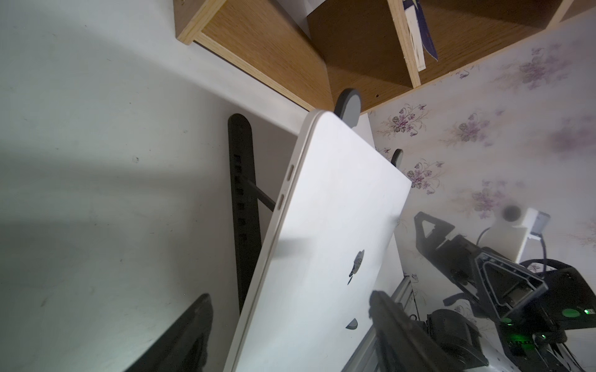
From where the picture was taken, the spot at pixel (120, 223) is about 13.2 cm away.
For the laptop lid @ (332, 199) versus the spot at pixel (515, 330), closer to the camera is the laptop lid @ (332, 199).
The estimated depth of the spot at pixel (313, 67) from the camera is 39.2 cm.
The photo places the spot at pixel (77, 329) at a depth of 10.8 cm.
From the camera's viewpoint, the farther of the spot at pixel (126, 291) and the spot at pixel (205, 354) is the spot at pixel (126, 291).
